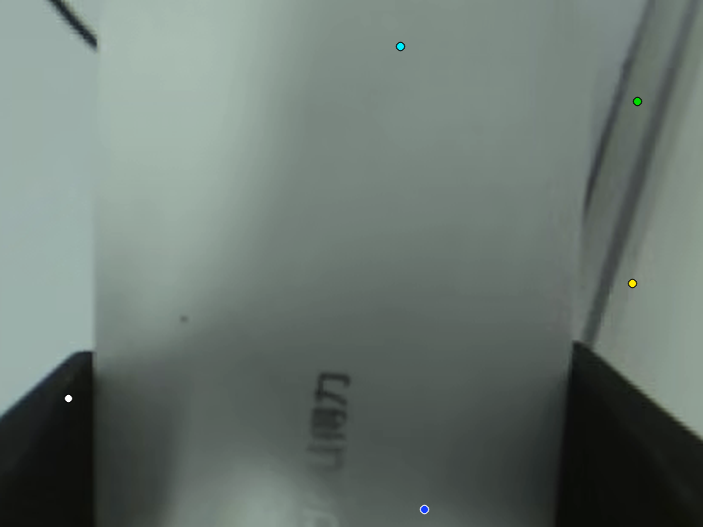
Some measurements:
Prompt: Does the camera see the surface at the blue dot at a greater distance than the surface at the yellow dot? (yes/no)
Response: no

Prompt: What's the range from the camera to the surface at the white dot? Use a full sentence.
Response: The camera depth at the surface at the white dot is 9.9 centimetres.

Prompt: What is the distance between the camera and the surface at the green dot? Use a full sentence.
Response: Seen from the camera, the surface at the green dot lies at a depth of 23.6 centimetres.

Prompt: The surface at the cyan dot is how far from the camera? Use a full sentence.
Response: The surface at the cyan dot has a depth from the camera of 10.1 centimetres.

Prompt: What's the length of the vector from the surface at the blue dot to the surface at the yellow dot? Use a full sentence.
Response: Measured point to point, the surface at the blue dot and the surface at the yellow dot are 15.4 centimetres apart.

